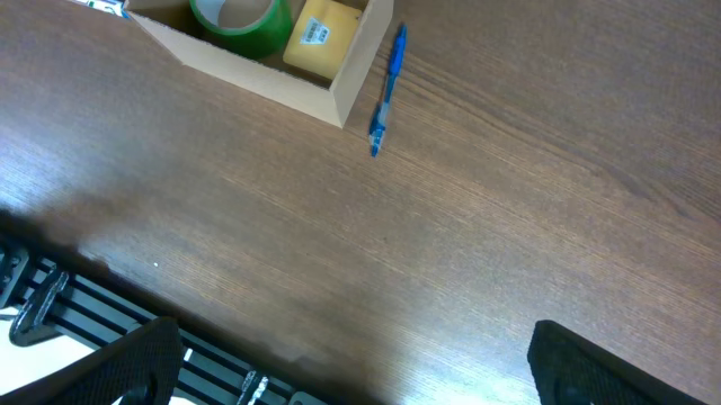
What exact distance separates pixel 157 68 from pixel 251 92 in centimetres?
11.1

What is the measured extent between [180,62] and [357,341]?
1.166 feet

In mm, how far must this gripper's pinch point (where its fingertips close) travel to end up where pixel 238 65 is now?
290

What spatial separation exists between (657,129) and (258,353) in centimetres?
47.2

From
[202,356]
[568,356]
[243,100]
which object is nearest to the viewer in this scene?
[568,356]

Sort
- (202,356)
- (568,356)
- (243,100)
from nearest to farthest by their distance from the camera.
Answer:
(568,356) → (202,356) → (243,100)

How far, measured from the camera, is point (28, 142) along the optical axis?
40.1 cm

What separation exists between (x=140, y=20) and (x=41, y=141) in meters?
0.209

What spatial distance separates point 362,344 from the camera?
14.59 inches

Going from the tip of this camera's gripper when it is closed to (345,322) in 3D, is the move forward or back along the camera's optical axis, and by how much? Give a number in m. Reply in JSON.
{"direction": "forward", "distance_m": 0.278}

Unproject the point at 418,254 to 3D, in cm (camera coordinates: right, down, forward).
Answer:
(6.3, 5.5, 37.5)

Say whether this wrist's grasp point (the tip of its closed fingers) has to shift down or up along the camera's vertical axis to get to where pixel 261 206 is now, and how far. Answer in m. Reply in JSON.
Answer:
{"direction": "up", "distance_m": 0.030}

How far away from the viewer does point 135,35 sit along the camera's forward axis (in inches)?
15.94

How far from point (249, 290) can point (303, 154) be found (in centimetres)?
15.3

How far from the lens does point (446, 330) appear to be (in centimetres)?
36.8

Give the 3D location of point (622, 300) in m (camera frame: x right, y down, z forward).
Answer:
(0.266, 0.100, 0.363)

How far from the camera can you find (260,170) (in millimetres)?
388

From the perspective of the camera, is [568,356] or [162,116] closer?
[568,356]

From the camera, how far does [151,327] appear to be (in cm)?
8.3

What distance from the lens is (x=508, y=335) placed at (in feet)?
1.197

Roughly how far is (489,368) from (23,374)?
19.07 inches

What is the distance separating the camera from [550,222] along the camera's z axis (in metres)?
0.371

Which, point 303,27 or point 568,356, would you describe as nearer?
point 568,356

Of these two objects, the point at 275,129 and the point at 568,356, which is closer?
the point at 568,356

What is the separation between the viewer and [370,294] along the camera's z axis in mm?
374

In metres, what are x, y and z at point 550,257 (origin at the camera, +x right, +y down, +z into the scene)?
(0.196, 0.056, 0.369)

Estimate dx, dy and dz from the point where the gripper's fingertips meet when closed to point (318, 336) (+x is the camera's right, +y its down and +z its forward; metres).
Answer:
(-0.040, 0.104, 0.278)
